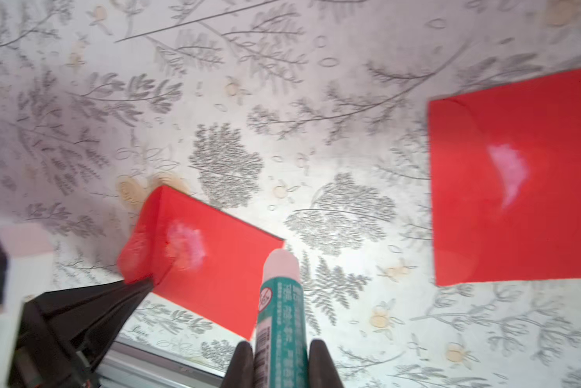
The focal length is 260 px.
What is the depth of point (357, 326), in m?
0.198
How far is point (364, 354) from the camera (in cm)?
20.6
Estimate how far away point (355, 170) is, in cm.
16.1
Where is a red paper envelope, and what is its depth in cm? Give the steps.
Location: (545, 148)
Edges: (542, 77), (552, 278)
Size in pixels = √((552 − 542)² + (278 − 77)²) = 201 px
Physical size ≈ 10.5 cm
Depth = focal length × physical size ÷ size in pixels = 260 × 10.5 ÷ 201 = 13.6 cm
